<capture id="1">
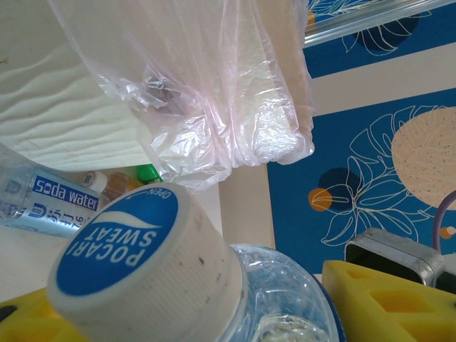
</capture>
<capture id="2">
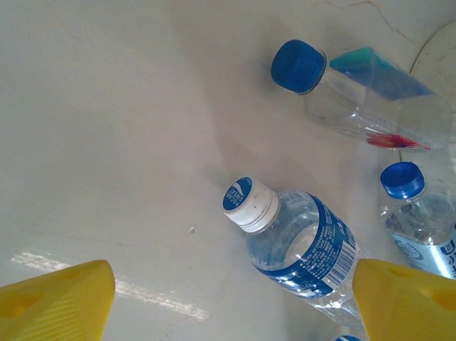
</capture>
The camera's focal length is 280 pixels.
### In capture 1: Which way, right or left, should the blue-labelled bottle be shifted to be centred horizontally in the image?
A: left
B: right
B

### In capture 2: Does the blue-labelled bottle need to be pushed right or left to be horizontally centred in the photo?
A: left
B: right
A

